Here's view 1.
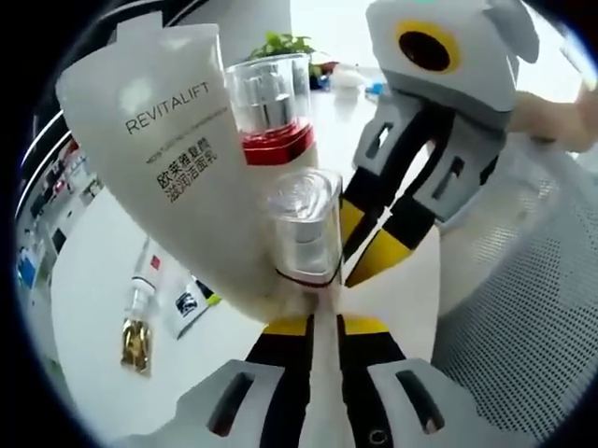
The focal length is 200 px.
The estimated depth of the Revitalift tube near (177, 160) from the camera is 4.1 cm.
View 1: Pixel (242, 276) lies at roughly 7.8 cm from the camera.
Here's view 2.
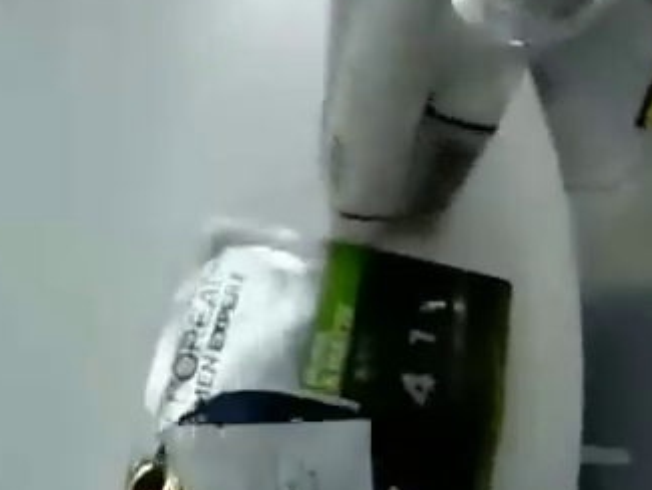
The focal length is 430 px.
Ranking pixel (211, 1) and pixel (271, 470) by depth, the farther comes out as pixel (211, 1).
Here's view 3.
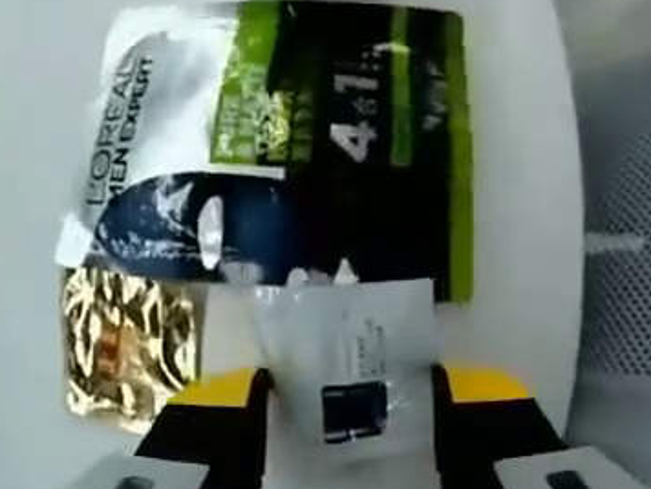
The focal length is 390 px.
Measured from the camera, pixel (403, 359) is 12.3 cm away.
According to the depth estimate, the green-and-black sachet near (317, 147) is 13.1 cm from the camera.
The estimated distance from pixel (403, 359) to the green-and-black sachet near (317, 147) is 7.8 cm.
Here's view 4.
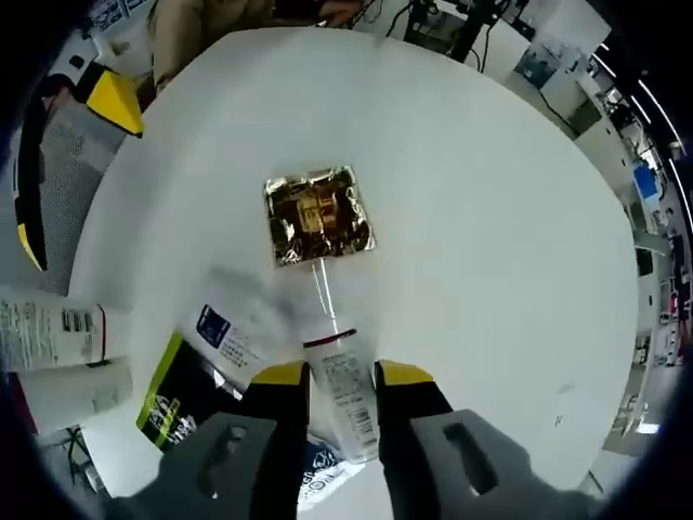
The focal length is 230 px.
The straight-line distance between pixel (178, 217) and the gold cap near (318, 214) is 10.8 cm.
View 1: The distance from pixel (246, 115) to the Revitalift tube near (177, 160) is 4.3 cm.
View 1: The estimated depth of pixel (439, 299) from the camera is 14.6 cm.
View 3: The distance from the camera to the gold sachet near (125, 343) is 13.0 cm.
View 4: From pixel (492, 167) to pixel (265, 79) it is 24.6 cm.
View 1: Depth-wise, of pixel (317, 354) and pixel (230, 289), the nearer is pixel (230, 289).
